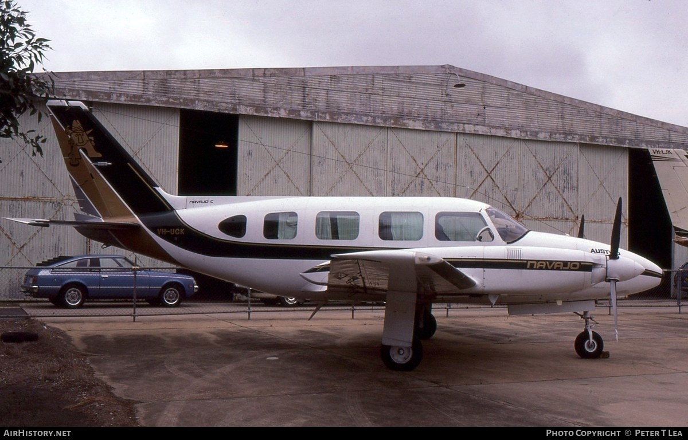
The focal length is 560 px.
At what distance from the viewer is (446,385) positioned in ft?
26.2

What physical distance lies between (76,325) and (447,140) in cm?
1570

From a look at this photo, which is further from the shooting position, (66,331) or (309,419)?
(66,331)

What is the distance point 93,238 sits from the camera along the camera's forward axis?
11.2 m

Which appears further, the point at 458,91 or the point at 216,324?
the point at 458,91

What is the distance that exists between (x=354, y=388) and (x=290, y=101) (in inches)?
636

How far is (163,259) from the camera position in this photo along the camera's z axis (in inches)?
448

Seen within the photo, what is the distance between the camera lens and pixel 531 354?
10.7 m

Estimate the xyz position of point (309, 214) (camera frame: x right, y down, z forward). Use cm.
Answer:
(-63, -10, 1045)

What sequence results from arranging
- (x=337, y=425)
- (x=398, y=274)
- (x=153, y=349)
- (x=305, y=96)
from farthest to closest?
(x=305, y=96) > (x=153, y=349) > (x=398, y=274) > (x=337, y=425)

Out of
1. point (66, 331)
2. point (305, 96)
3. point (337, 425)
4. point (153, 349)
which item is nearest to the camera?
point (337, 425)

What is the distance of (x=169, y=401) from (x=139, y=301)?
13741mm

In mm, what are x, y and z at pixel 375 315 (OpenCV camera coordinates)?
(968, 2903, 17078)

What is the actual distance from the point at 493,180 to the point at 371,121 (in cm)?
580

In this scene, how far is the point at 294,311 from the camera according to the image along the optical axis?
701 inches

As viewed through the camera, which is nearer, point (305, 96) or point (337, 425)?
point (337, 425)

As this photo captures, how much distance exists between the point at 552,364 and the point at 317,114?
14.6 meters

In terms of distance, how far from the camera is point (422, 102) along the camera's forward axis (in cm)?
2373

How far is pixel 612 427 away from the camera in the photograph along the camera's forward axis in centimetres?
600

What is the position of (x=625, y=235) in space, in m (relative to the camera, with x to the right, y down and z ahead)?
(12.70, 0.71, 25.36)

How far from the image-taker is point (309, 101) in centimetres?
2236

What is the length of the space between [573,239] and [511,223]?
1.13 meters

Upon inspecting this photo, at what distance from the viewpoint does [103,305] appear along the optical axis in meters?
18.4
